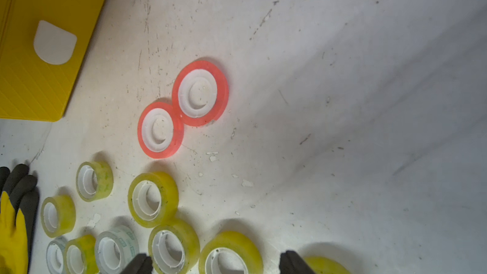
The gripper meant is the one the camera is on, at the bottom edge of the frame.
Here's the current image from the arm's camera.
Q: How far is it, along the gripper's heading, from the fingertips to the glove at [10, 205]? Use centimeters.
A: 16.4 cm
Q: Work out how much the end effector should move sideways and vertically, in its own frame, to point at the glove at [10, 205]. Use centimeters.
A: 29.5 cm to the left, 11.7 cm down
